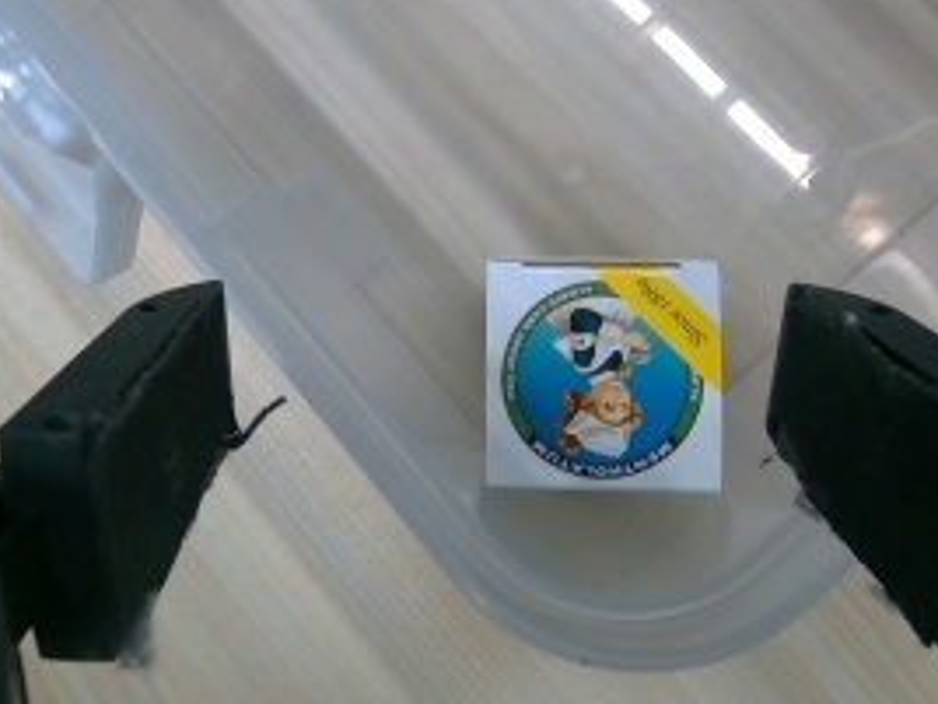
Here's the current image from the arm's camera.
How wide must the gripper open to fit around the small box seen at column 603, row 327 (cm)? Around 4.4 centimeters across.
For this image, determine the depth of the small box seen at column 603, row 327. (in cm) I'd estimate 14.7 centimeters.
